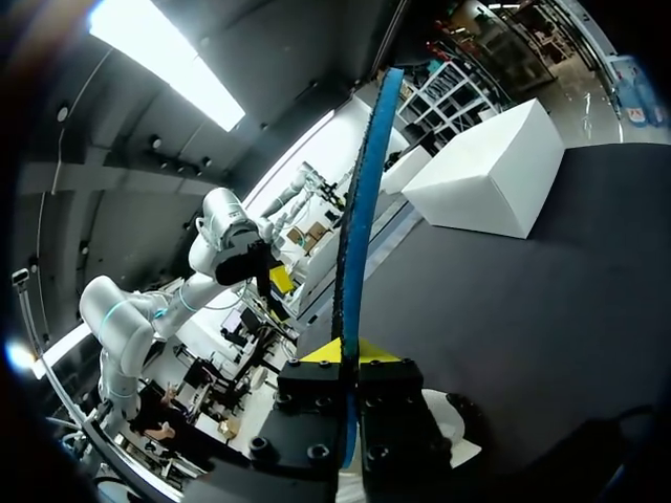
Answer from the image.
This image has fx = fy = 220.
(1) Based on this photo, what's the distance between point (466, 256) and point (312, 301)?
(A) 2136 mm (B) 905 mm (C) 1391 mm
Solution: B
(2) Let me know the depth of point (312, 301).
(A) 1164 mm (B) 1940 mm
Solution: A
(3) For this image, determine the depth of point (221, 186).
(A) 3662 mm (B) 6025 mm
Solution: A
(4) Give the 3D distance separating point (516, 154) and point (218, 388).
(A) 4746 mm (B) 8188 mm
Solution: A
